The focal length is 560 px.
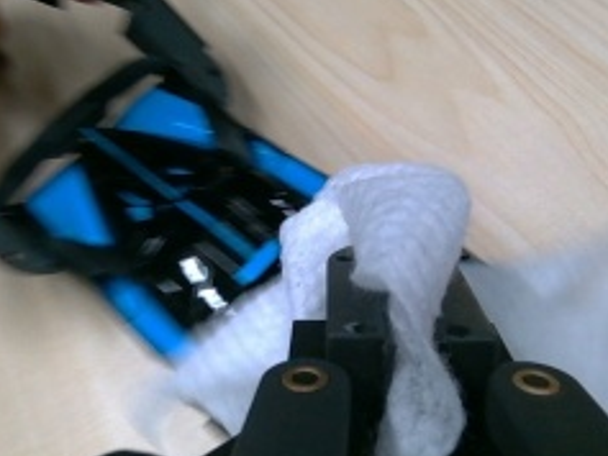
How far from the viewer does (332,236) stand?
0.093 meters

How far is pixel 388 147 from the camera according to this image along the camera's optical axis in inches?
7.02

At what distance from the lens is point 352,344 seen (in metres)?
0.071

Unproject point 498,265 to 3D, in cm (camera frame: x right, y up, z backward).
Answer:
(5.3, -1.0, -14.9)

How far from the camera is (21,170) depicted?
0.540ft

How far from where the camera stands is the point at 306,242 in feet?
0.313

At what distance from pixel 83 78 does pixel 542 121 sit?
6.94 inches

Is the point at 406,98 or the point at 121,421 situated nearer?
the point at 121,421

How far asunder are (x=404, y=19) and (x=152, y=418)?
0.161m

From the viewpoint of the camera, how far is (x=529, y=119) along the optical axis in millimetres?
171

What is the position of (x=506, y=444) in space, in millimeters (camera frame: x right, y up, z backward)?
(22, -23, -58)

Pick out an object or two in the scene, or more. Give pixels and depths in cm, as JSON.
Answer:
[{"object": "white wipe", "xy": [391, 231], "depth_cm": 8.4}]

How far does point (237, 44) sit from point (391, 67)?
6.3cm

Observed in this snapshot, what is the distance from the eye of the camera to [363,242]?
0.086 meters

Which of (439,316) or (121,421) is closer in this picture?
(439,316)

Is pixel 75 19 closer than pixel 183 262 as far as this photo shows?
No

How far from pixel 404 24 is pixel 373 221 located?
14.3 cm

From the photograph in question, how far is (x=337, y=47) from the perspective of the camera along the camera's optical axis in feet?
0.681
